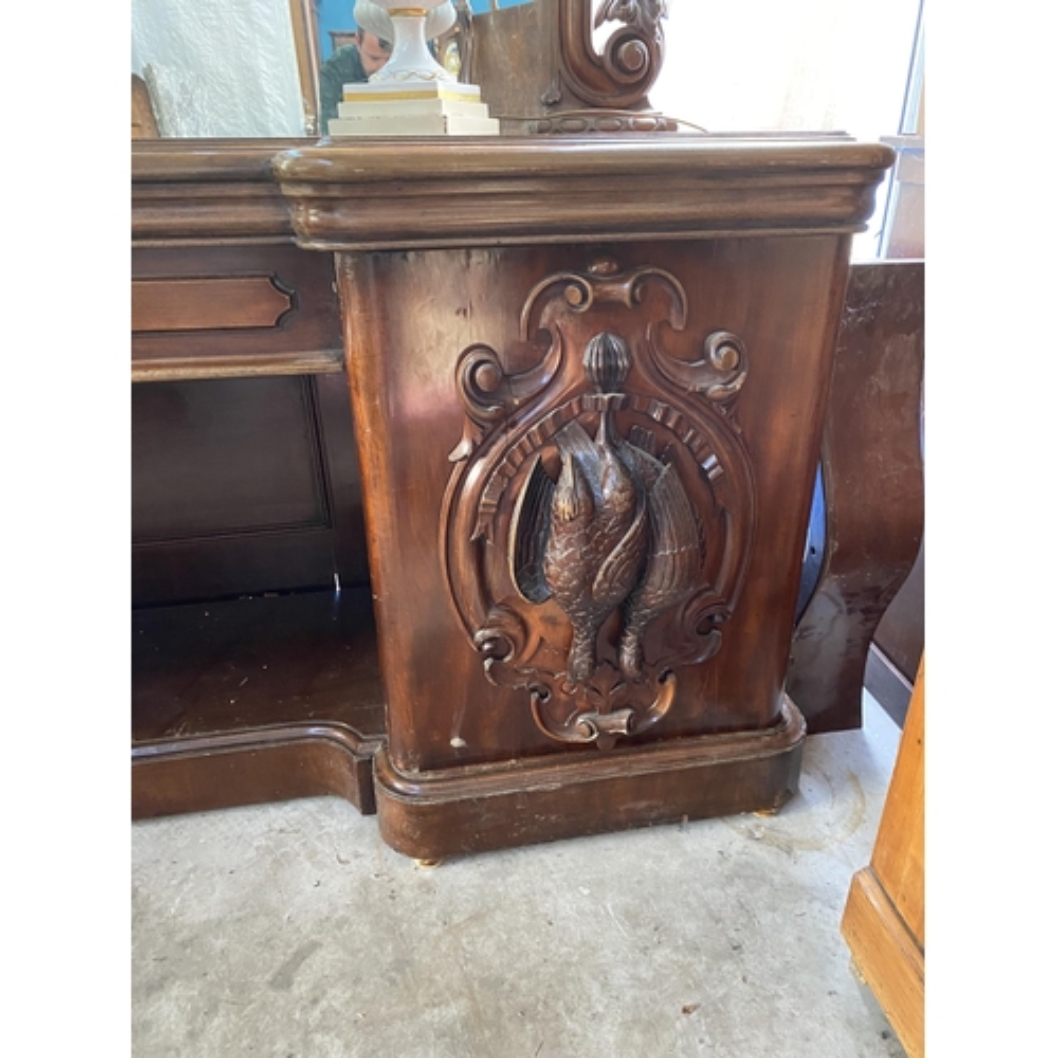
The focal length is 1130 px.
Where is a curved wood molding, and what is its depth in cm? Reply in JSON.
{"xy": [574, 191], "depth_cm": 112.7}
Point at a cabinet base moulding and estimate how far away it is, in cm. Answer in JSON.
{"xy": [587, 792], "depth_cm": 145.3}
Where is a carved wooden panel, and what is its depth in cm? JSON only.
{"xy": [572, 413], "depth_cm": 123.3}
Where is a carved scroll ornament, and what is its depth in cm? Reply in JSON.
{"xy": [599, 504], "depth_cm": 123.5}
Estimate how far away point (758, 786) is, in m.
1.502
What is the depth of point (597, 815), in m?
1.473
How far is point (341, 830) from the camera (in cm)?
151.9
